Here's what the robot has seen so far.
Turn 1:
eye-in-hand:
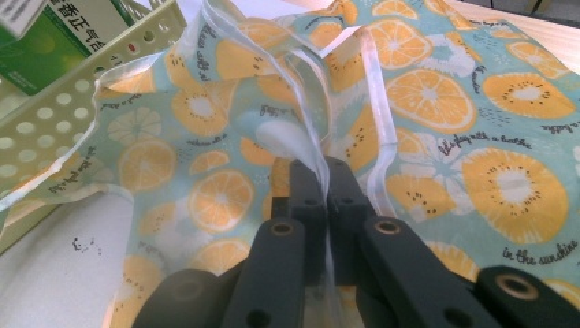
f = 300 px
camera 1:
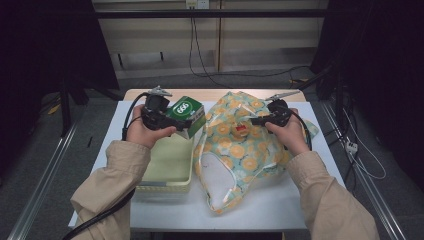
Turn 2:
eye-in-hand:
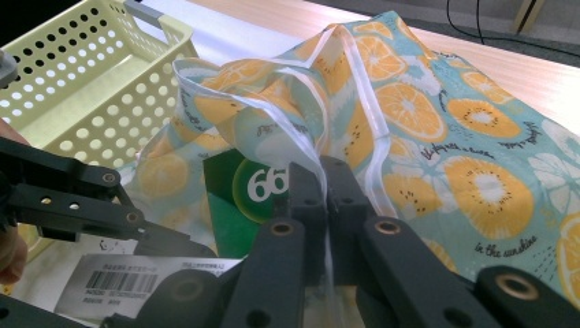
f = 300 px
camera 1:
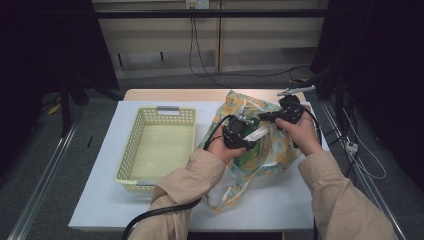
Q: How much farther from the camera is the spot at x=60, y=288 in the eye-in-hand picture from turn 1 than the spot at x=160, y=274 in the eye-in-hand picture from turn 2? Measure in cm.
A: 7.6 cm
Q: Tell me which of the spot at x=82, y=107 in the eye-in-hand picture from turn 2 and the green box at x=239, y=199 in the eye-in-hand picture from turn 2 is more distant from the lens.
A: the spot at x=82, y=107 in the eye-in-hand picture from turn 2
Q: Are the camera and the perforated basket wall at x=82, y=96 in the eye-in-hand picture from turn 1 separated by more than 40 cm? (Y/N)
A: N
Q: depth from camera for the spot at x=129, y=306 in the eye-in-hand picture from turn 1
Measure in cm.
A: ~18.3 cm
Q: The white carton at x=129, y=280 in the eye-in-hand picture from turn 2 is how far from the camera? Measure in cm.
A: ~13.3 cm
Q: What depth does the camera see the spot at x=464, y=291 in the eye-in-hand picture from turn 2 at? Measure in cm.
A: ~5.1 cm
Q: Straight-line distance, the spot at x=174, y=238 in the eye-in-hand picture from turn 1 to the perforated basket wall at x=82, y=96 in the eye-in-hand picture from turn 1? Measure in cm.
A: ~11.9 cm
